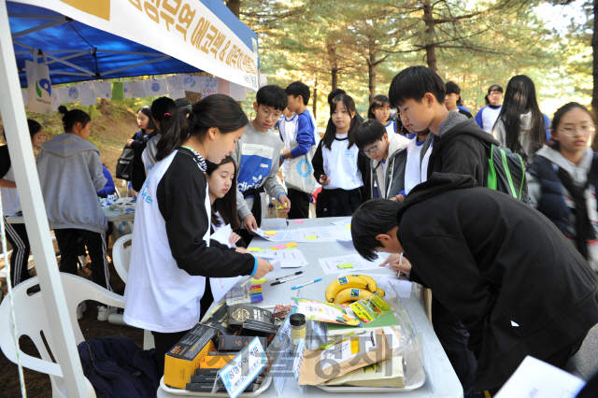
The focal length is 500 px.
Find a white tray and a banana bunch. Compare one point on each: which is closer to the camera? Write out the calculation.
White tray: pixel (377, 389), depth ~ 147.6 cm
Banana bunch: pixel (351, 289), depth ~ 198.2 cm
Comparison: 147.6 < 198.2
Answer: white tray
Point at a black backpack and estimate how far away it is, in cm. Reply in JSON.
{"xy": [506, 172], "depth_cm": 212.3}
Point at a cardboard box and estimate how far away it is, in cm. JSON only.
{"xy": [188, 355], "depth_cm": 154.2}
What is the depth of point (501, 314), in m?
1.59
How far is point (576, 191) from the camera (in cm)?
229.5
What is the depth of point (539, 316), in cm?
157.3
